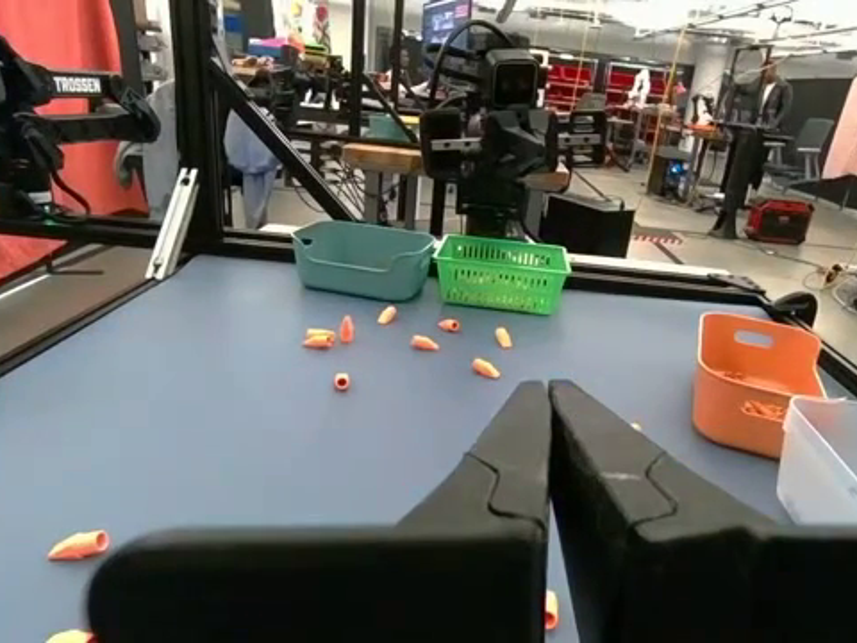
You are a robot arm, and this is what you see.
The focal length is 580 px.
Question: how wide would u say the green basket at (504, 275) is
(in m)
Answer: 0.138 meters.

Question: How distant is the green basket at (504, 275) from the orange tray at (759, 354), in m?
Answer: 0.271 meters.

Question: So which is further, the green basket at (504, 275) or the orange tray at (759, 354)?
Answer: The green basket.

